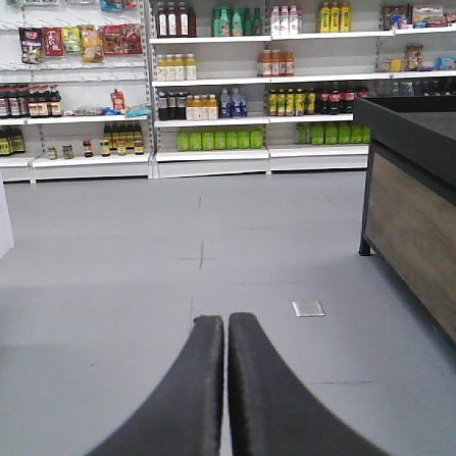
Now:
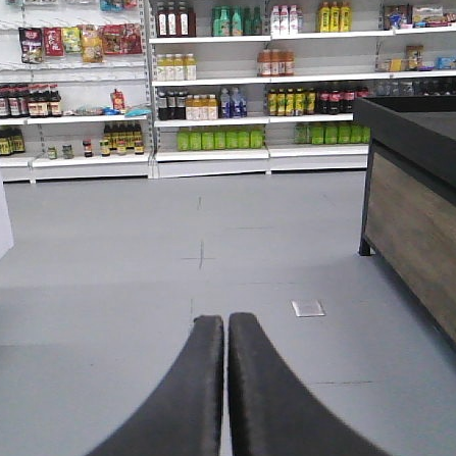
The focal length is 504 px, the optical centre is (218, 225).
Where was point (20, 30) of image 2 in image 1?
[21, 30]
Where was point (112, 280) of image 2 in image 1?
[112, 280]
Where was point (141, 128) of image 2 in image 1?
[141, 128]
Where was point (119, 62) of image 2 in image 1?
[120, 62]
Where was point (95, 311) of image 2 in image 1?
[95, 311]
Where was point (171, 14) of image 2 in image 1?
[172, 15]
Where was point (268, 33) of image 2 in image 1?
[268, 33]
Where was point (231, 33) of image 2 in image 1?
[231, 33]
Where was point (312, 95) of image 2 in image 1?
[312, 95]
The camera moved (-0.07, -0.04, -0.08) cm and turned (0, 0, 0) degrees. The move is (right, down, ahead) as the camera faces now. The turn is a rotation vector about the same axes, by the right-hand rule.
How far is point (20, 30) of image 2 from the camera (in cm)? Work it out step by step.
Same point in image 1: (21, 30)
Lens distortion: small
Without the rotation = (21, 30) rotated by (0, 0, 0) degrees = (21, 30)
Disparity in x = 21 - 20 = 1 px, too small to triangulate
Depth by eye: about 393.0 cm
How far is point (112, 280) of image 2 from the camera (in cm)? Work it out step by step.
Same point in image 1: (112, 280)
Lens distortion: small
Without the rotation = (112, 280) rotated by (0, 0, 0) degrees = (112, 280)
Disparity in x = 112 - 112 = 0 px, too small to triangulate
Depth by eye: about 234.7 cm
